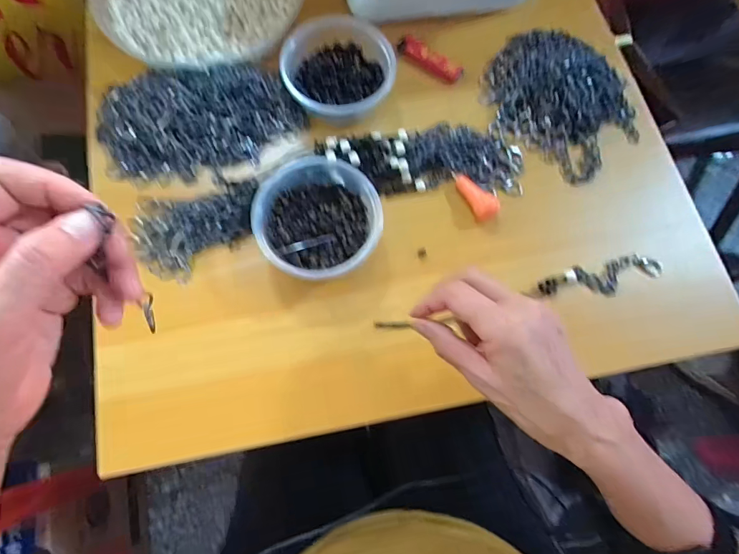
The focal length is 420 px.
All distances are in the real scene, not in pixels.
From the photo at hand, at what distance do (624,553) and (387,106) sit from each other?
1.442 feet

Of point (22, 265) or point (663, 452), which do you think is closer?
point (22, 265)

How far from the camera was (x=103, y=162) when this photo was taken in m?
0.414

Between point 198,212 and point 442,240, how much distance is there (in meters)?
0.238

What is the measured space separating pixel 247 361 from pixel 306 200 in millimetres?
159

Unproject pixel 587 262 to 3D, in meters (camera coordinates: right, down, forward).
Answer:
(0.207, -0.014, 0.413)

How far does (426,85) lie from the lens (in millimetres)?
466

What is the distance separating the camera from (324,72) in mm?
439

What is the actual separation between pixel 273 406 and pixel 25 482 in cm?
44.7

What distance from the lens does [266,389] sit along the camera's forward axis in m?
0.352

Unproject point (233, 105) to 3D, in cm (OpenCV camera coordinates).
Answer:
(-13.9, -17.4, 41.6)

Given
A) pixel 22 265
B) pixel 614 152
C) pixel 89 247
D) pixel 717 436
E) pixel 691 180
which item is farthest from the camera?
pixel 691 180

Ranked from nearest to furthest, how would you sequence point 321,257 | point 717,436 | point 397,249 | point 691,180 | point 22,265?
point 22,265
point 321,257
point 397,249
point 717,436
point 691,180

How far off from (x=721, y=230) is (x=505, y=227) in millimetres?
777

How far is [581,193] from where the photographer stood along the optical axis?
0.433m

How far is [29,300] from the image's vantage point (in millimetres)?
160

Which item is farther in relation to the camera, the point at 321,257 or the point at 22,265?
the point at 321,257

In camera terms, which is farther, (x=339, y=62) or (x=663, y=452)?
(x=663, y=452)

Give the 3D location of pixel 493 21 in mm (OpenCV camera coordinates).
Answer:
(138, -288, 483)

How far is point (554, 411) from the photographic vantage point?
10.09 inches

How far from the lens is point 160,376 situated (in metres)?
0.352

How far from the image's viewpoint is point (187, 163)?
0.413 m

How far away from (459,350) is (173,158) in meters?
0.334
